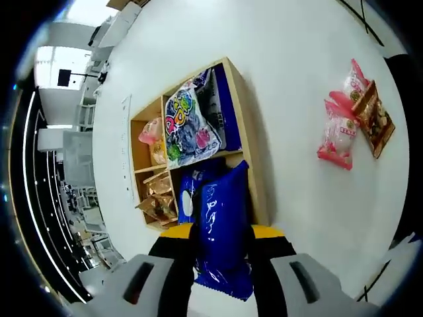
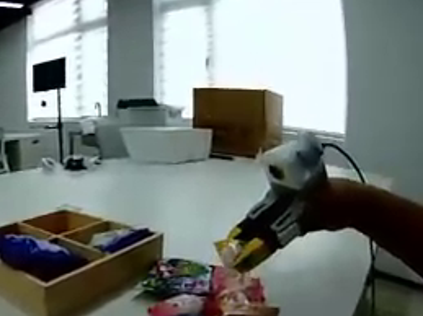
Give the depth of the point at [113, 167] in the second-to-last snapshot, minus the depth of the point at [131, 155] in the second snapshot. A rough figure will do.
-46 in
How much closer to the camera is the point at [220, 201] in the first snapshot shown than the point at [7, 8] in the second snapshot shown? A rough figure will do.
159 in
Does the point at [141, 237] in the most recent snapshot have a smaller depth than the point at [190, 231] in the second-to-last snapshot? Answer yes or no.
no
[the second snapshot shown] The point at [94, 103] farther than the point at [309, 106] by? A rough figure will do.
45 in
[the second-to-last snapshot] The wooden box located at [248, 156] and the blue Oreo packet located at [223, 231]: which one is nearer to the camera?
the blue Oreo packet
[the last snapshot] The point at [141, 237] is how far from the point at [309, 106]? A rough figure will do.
90 in
